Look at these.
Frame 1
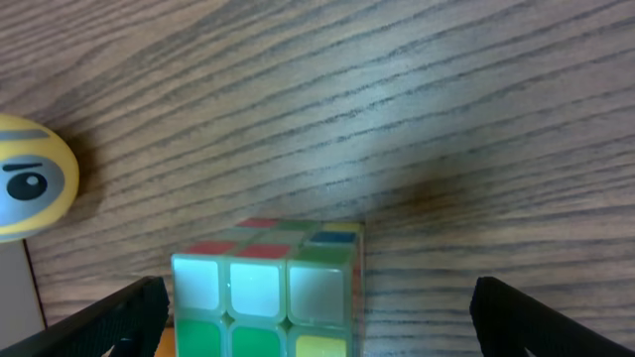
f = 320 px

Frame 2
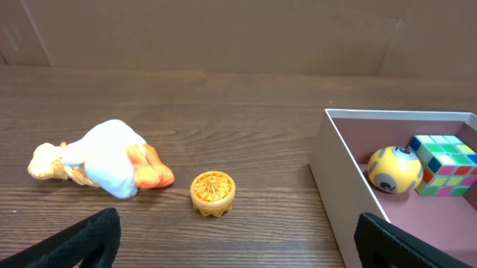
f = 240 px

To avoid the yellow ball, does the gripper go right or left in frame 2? Left.
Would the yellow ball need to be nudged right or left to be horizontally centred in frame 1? Right.
